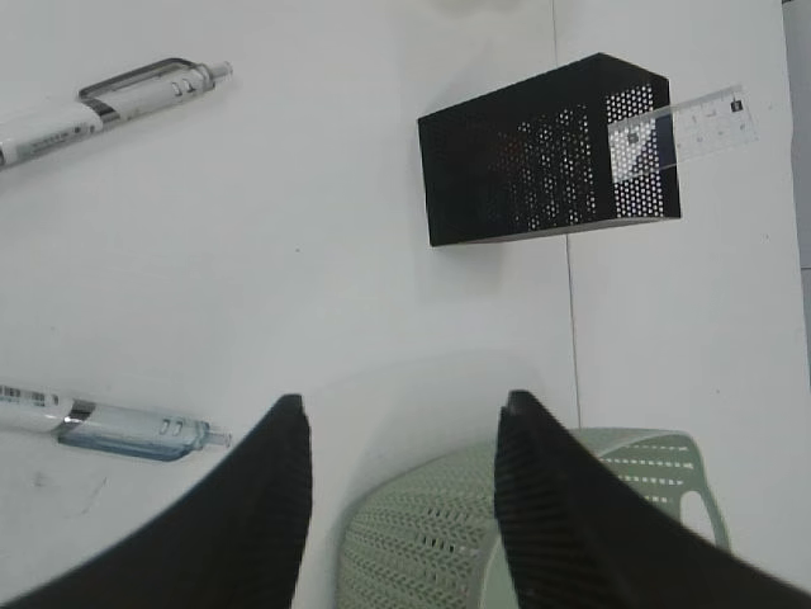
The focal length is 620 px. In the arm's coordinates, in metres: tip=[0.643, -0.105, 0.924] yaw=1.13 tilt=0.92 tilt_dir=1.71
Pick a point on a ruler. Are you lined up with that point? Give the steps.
Ruler: at (711, 123)
Spot straight below the gripper: (89, 362)
Gap right in the image ≈ 0.237 m
Gap up in the image ≈ 0.106 m
Image right, in the arm's axes = (cos(yaw), sin(yaw)) = (cos(1.13), sin(1.13)) = (0.427, 0.904)
Image up, in the arm's axes = (-sin(yaw), cos(yaw)) = (-0.904, 0.427)
Move = gap right × image right + gap up × image up = 0.237 × (0.427, 0.904) + 0.106 × (-0.904, 0.427) = (0.005, 0.260) m
New position = tip + move = (0.643, -0.105) + (0.005, 0.260) = (0.648, 0.155) m
Distance to move = √(0.005² + 0.260²) = 0.260 m
Lined up (within 0.02 m)? 0.260 ≥ 0.02, so no
